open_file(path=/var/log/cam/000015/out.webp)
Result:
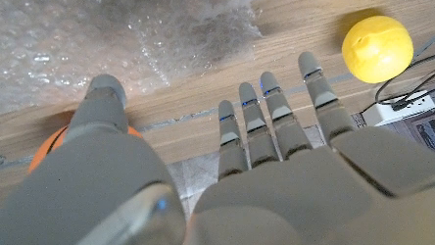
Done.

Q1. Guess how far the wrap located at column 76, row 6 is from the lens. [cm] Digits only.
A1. 14.3

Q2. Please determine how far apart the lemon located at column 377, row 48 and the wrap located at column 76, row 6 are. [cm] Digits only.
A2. 23.7

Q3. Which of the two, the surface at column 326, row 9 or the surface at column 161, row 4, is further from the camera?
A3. surface at column 326, row 9

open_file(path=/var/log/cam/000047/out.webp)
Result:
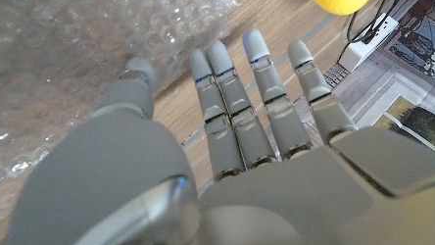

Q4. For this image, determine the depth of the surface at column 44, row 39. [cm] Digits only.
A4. 10.9

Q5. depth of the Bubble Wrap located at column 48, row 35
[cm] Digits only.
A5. 10.8

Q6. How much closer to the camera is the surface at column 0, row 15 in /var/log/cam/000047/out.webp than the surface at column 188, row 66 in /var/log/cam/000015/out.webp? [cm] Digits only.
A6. 12.8

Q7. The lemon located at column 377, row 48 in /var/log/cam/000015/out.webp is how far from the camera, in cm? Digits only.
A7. 18.2

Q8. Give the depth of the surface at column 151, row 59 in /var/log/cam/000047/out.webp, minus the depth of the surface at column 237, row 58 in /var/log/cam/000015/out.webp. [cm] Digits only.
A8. -6.9

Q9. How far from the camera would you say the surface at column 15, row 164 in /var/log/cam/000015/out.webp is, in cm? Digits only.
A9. 36.0

